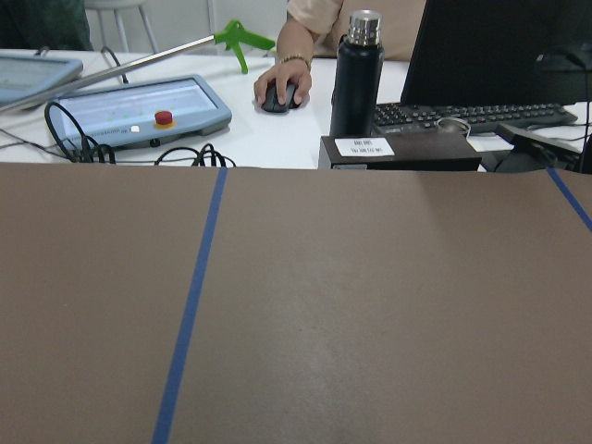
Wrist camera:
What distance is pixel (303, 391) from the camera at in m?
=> 0.298 meters
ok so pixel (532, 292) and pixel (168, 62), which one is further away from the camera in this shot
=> pixel (168, 62)
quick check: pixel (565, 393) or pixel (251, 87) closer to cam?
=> pixel (565, 393)
